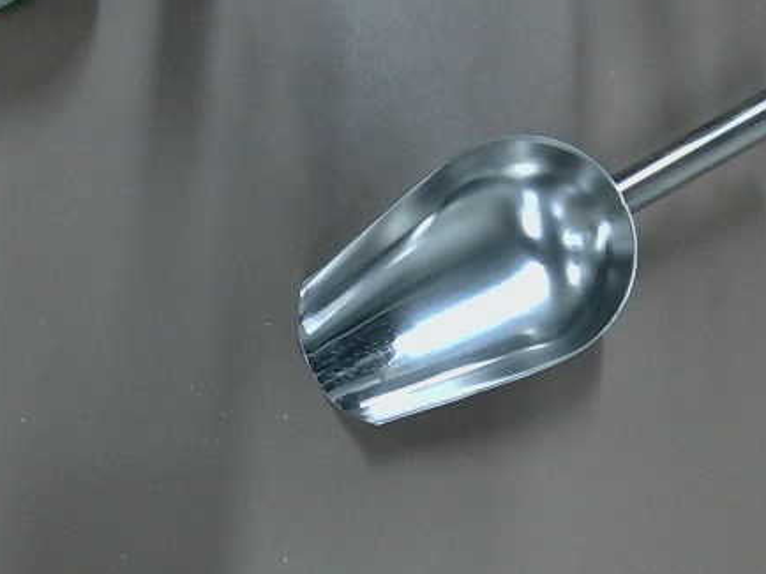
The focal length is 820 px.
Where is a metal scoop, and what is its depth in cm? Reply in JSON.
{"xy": [498, 271], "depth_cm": 34.8}
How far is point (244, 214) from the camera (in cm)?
37.2
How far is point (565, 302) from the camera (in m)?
0.346
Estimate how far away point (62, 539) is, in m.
0.354
